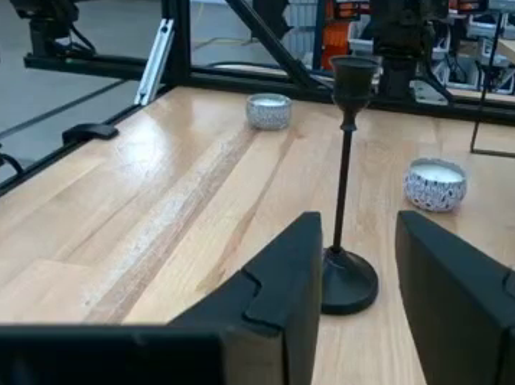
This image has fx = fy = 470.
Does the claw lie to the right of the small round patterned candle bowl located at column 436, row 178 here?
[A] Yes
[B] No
B
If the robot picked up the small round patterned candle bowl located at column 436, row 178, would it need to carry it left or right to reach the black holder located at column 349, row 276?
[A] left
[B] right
A
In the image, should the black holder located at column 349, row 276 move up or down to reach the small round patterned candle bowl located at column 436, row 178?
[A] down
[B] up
B
